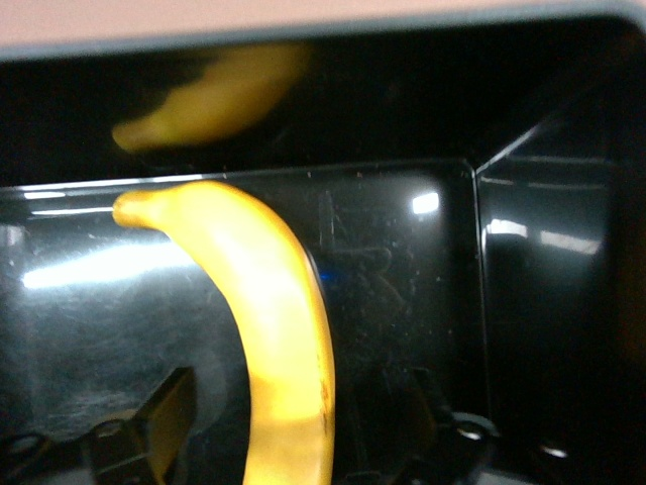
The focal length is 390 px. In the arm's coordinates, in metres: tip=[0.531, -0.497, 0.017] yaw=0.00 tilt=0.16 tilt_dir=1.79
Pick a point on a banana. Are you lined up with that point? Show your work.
Banana: pixel (234, 236)
Where the gripper would land: (301, 394)
Error right in the image ≈ -0.022 m
Error up in the image ≈ 0.066 m
Image right, in the arm's axes = (cos(yaw), sin(yaw)) = (cos(0.00), sin(0.00)) = (1.000, 0.000)
Image up, in the arm's axes = (-sin(yaw), cos(yaw)) = (0.000, 1.000)
Move = error right × image right + error up × image up = -0.022 × (1.000, 0.000) + 0.066 × (0.000, 1.000) = (-0.022, 0.066) m
New position = tip + move = (0.531, -0.497) + (-0.022, 0.066) = (0.509, -0.431) m
Distance to move = √((-0.022)² + 0.066²) = 0.070 m
Lined up (within 0.02 m)? 0.070 ≥ 0.02, so no
